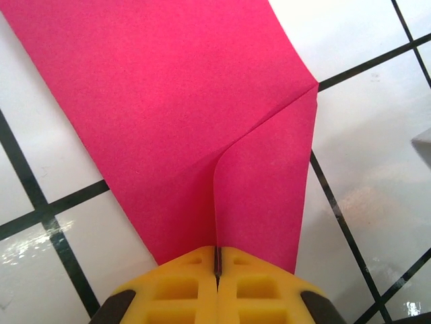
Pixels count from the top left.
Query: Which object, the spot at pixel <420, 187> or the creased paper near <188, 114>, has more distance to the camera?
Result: The spot at pixel <420, 187>.
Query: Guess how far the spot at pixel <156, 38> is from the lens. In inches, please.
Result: Approx. 3.9 in.
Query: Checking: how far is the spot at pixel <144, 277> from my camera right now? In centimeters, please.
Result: Approx. 6.9 cm.
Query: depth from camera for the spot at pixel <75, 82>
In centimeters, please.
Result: Approx. 8.8 cm.
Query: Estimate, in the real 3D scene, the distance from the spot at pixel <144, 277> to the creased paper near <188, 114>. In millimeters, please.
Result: Approx. 57 mm.
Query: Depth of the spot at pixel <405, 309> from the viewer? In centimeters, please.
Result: Approx. 12.5 cm.
